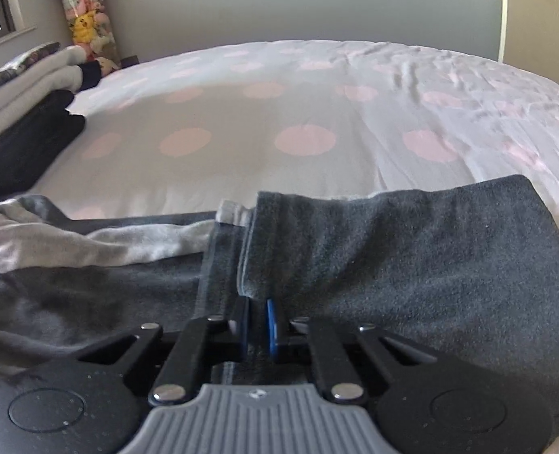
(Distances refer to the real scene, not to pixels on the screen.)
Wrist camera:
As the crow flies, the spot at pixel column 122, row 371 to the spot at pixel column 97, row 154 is 41.8 cm.
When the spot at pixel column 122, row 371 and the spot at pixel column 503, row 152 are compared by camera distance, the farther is the spot at pixel column 503, row 152.
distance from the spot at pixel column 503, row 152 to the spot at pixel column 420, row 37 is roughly 144.9 cm
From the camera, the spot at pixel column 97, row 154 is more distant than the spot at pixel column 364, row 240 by 20.7 cm.
